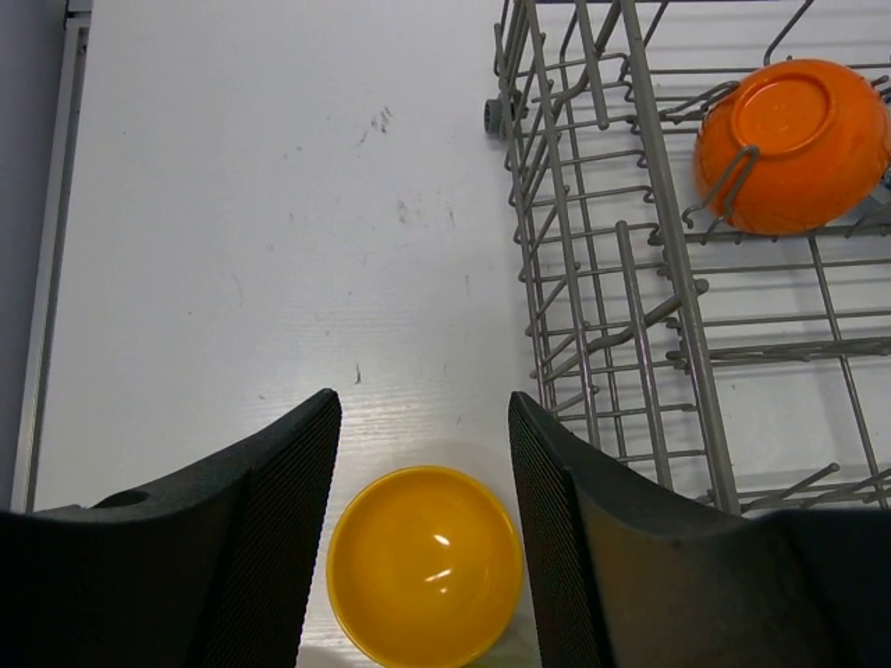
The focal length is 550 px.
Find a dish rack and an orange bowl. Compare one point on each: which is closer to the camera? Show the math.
Dish rack: at (756, 351), depth ≈ 38.7 cm
Orange bowl: at (815, 118), depth ≈ 32.0 cm
Compare the depths: 32.0 < 38.7
Closer: orange bowl
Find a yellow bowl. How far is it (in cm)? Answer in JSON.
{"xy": [425, 557], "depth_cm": 34.7}
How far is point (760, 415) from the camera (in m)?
0.391
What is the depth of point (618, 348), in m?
0.397
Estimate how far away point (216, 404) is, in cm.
38.1
